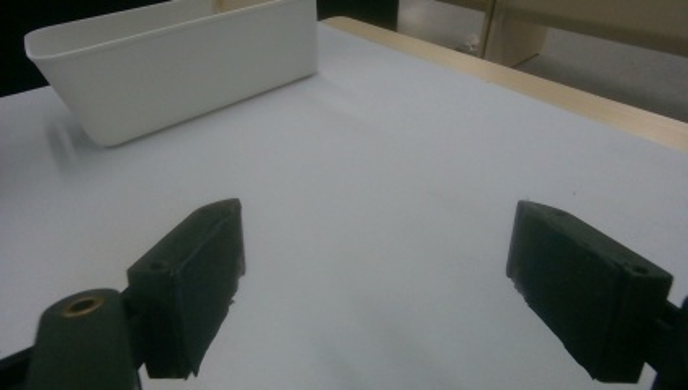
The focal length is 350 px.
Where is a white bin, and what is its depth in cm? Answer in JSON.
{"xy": [145, 67], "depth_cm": 32.2}
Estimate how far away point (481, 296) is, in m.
0.210
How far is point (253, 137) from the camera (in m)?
0.350
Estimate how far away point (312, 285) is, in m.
0.223
